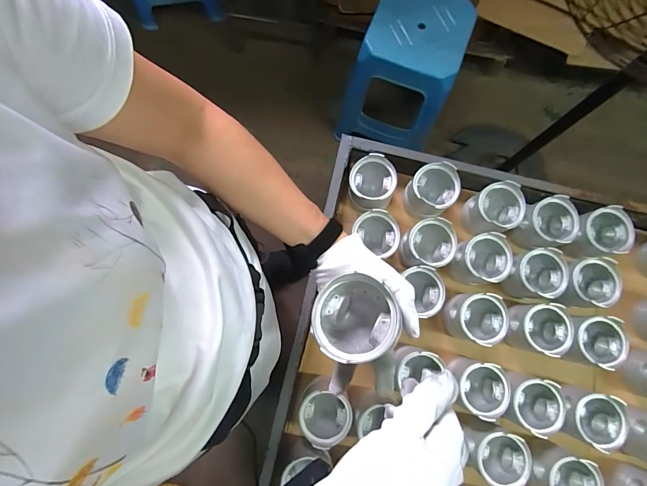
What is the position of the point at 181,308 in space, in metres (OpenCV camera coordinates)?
(-0.118, 0.054, 0.289)

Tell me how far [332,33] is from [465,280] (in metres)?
1.195

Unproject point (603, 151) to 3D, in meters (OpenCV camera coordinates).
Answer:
(1.124, -0.368, 1.399)

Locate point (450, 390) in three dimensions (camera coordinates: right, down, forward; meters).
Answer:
(0.103, 0.119, 0.282)

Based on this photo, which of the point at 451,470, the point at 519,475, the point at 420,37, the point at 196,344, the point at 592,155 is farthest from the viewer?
the point at 592,155

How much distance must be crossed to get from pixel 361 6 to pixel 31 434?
61.56 inches

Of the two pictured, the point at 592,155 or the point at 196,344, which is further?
the point at 592,155

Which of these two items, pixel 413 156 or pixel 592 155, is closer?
pixel 413 156

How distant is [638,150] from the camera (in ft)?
4.624

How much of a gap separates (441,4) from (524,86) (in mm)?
667

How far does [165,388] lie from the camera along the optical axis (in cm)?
27.6

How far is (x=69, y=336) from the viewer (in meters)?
0.171

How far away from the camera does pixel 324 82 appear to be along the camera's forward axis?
4.756 feet

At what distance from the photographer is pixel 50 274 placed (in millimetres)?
163

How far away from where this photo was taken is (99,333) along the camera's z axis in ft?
0.610

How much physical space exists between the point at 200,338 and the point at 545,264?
24.18 inches

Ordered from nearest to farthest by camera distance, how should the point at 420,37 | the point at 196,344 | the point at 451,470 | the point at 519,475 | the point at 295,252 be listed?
the point at 451,470 → the point at 196,344 → the point at 519,475 → the point at 420,37 → the point at 295,252

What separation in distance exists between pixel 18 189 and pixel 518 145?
1.521 m

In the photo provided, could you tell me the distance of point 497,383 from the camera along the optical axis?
583 mm

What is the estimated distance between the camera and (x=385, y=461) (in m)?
0.262

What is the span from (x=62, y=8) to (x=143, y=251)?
0.141 metres

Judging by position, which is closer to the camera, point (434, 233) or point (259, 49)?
point (434, 233)

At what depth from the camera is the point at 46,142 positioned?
168 mm
